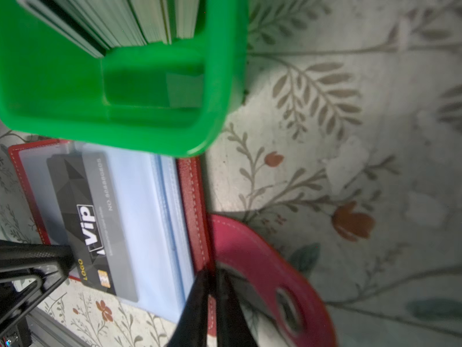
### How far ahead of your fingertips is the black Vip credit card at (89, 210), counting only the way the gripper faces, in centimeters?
3.1 cm

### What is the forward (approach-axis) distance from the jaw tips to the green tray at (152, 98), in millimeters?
33 mm

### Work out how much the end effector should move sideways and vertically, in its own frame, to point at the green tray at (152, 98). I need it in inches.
left: 1.1 in and up: 2.9 in

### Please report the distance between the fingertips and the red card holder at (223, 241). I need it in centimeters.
2.2 cm

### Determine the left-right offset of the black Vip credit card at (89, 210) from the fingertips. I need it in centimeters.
left: 7.2 cm

